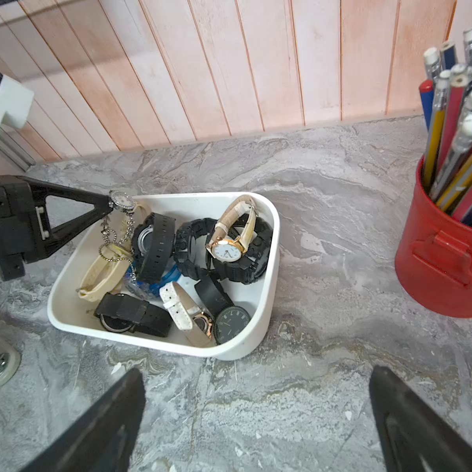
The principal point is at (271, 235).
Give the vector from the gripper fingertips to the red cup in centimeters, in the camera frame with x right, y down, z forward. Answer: 14.0, -2.8, 9.0
